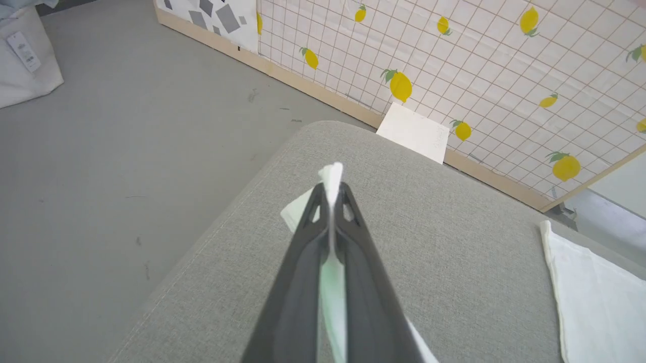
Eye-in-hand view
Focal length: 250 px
Which object, the point at column 300, row 31 or the point at column 364, row 179, has more distance to the camera? Answer: the point at column 300, row 31
How far off is the point at column 150, row 351 from whoever took this picture? A rough figure will do. Spell it out. Answer: twenty centimetres
The point at column 101, row 52 — depth? A rough figure will do. Spell it out. Answer: ninety-six centimetres
Range to the point at column 142, row 68? A rough figure will do. Spell it out. Answer: ninety-four centimetres
What's the z-distance of the point at column 192, row 135 from the camera? A rough figure will do. Spell it out. Answer: eighty centimetres
What is the distance between the point at column 150, row 351 and the point at column 142, row 68, measured point to point? A rough figure will do. Spell it out. Answer: one hundred eight centimetres
